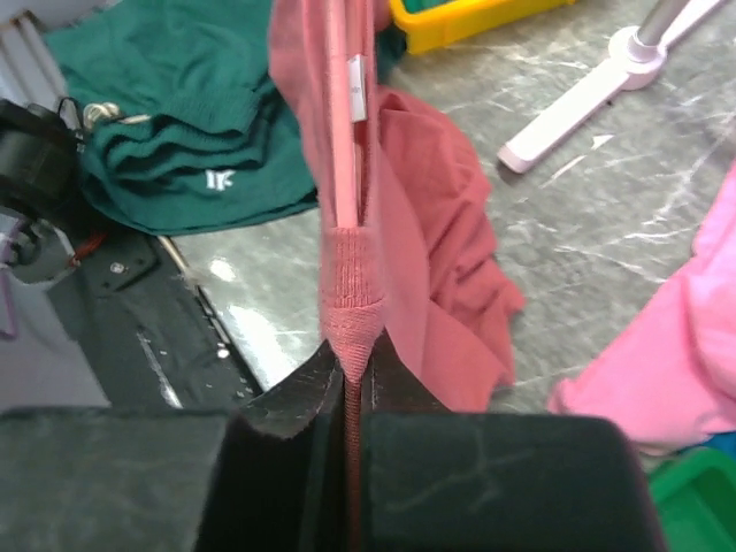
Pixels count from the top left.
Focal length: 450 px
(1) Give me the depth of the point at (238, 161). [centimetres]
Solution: 46.2
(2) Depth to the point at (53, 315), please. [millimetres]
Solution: 453
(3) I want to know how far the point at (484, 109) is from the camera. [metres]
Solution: 0.478
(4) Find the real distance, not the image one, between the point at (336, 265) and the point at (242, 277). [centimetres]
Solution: 37.3
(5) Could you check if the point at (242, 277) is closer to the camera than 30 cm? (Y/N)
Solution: N.
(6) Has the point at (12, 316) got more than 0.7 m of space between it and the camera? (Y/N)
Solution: N.
